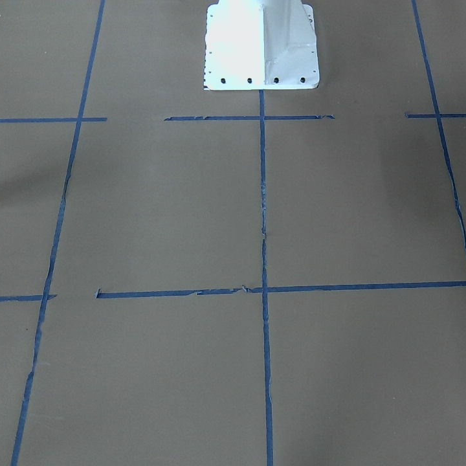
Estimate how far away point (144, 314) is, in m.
0.809
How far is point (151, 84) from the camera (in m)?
1.017
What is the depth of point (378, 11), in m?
1.148
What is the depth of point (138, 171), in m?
0.928
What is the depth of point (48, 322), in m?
0.794
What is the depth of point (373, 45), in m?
1.105
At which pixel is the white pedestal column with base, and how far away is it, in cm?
(250, 44), 100.0 cm
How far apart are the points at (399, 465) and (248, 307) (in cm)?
36.3
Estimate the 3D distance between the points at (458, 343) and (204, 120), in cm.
69.3
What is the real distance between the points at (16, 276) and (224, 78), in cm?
59.3
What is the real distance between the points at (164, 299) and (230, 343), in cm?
14.8
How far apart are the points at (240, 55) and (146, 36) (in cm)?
24.2
